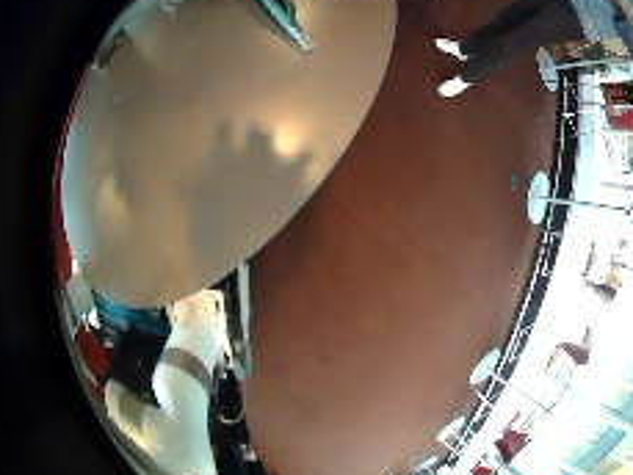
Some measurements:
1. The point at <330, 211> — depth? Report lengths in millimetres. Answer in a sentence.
The estimated depth of the point at <330, 211> from the camera is 1102 millimeters.
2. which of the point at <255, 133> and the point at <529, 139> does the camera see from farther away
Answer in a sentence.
Given the point at <255, 133> and the point at <529, 139>, the farther one from the lens is the point at <529, 139>.
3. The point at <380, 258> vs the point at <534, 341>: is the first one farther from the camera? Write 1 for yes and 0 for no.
0
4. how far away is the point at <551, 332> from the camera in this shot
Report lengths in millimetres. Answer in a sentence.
From the lens, the point at <551, 332> is about 1195 millimeters away.
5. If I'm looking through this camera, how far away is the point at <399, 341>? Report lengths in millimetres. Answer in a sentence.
From the lens, the point at <399, 341> is about 1373 millimeters away.
